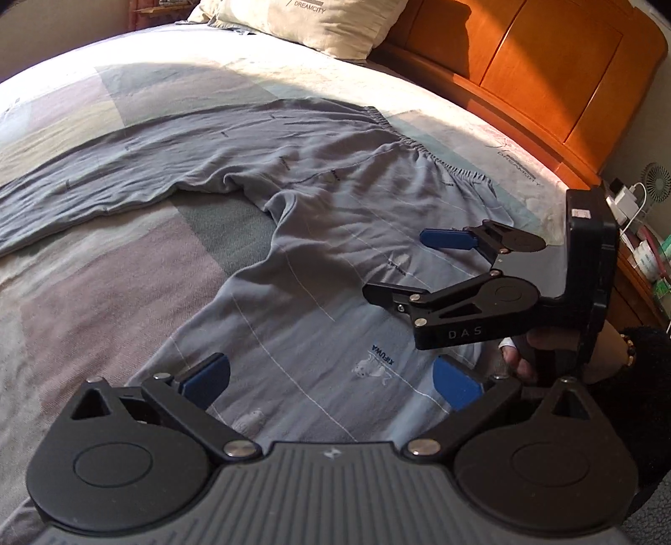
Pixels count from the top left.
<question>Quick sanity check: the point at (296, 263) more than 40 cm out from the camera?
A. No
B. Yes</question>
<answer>A</answer>
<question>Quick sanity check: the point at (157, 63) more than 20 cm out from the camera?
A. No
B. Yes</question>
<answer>B</answer>
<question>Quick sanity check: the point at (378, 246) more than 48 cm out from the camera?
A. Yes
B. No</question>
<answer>B</answer>
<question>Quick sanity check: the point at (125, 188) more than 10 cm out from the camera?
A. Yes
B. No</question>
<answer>A</answer>
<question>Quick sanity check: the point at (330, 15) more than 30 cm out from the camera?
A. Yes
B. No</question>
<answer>A</answer>
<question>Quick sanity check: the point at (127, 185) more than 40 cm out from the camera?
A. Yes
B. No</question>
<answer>B</answer>
